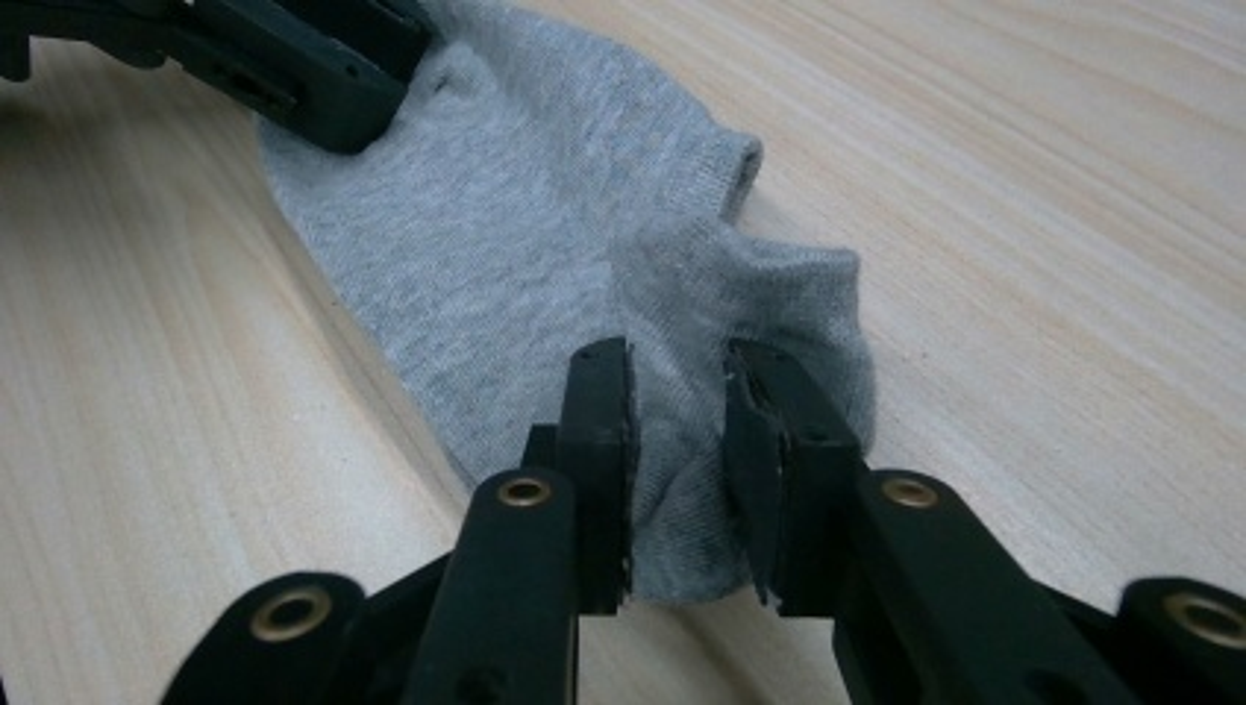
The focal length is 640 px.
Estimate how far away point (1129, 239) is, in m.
0.13
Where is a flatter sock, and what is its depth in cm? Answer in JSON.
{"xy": [521, 233], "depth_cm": 12.9}
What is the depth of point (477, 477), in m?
0.10
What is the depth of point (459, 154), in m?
0.15
